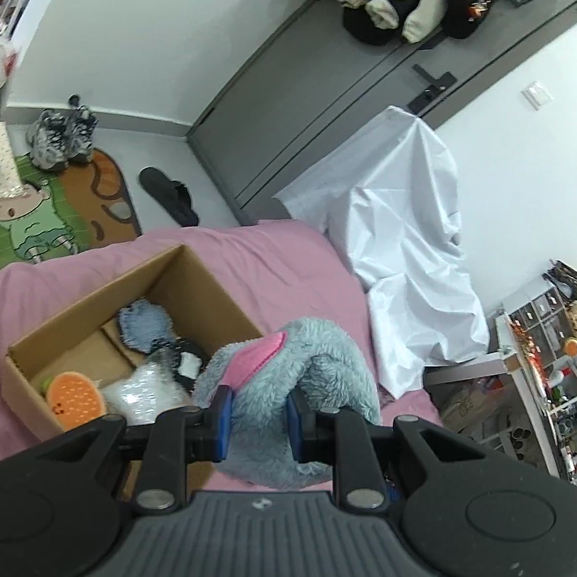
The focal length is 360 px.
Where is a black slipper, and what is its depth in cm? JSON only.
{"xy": [169, 194], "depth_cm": 115.9}
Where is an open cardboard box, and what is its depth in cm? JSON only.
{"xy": [198, 281], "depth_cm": 33.7}
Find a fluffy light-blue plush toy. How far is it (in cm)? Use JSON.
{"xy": [289, 368], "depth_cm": 13.8}
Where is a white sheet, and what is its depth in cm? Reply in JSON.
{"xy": [400, 228], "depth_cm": 84.2}
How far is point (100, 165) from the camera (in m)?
1.074
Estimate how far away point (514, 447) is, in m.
0.879
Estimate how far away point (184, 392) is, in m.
0.317
